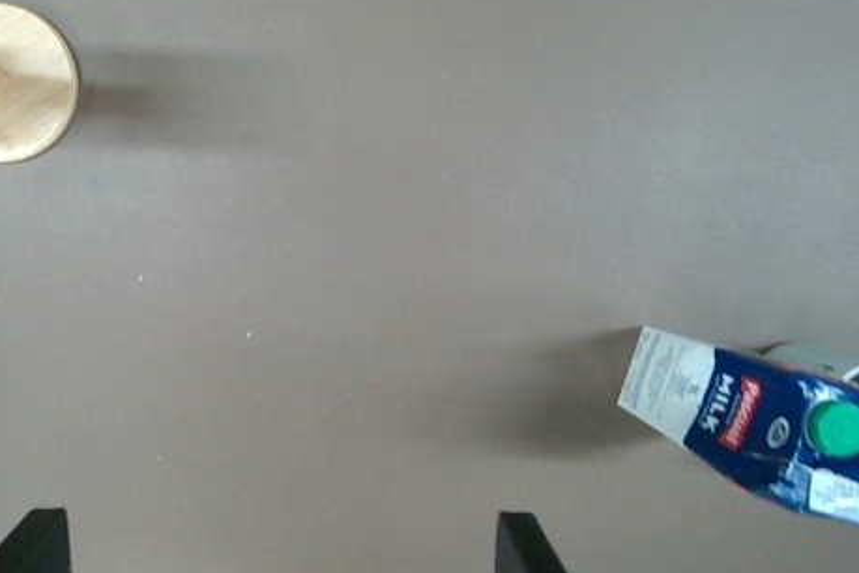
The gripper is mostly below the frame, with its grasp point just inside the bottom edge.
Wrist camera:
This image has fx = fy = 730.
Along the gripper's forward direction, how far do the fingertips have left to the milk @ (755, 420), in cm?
Roughly 26.9 cm.
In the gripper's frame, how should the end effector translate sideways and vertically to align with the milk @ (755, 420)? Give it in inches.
Right by 10.6 in; down by 1.8 in.
